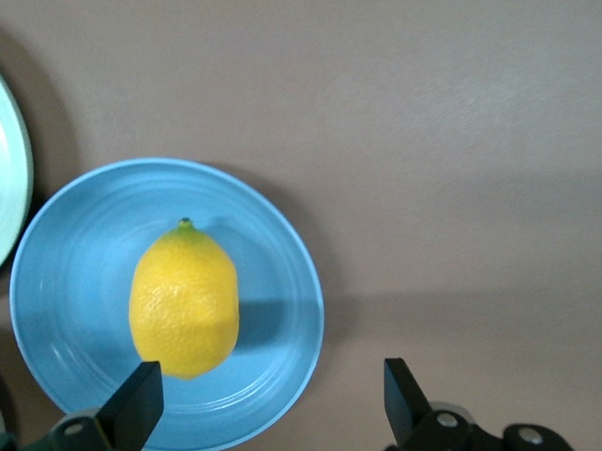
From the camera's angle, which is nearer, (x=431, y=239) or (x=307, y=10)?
(x=307, y=10)

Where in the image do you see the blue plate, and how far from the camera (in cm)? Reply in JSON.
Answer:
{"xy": [276, 275], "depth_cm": 24.2}

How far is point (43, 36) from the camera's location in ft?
0.76

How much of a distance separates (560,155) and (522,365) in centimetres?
14.6

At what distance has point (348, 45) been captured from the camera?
0.23 meters

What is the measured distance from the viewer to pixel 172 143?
242 millimetres

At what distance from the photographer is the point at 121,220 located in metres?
0.24

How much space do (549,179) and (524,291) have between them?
0.250 ft

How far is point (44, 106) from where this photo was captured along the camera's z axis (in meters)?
0.24

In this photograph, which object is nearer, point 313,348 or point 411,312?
point 313,348

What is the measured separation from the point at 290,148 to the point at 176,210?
82mm

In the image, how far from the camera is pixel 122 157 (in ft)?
0.80

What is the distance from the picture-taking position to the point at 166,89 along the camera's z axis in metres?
0.24

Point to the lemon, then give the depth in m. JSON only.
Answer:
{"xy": [184, 298], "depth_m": 0.198}

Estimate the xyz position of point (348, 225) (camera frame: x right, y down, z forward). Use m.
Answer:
(0.031, 0.000, 0.250)

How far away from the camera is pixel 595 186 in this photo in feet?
0.79

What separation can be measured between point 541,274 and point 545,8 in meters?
0.17

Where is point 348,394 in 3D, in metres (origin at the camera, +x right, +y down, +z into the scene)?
(0.035, 0.123, 0.272)

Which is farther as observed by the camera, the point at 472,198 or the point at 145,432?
the point at 472,198
